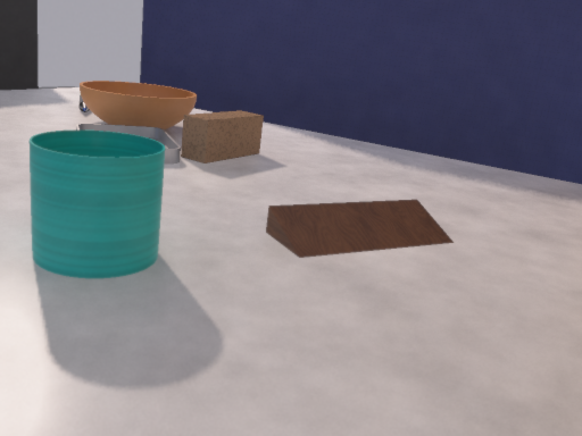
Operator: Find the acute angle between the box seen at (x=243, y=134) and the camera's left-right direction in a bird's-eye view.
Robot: 58 deg.
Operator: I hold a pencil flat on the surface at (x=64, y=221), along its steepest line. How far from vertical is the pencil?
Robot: 1 deg.
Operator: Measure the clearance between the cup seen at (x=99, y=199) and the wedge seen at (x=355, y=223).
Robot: 8.6 cm.
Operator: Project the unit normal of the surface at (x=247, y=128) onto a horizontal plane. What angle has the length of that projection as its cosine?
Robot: 0 deg.
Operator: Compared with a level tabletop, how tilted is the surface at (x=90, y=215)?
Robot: 89 deg.
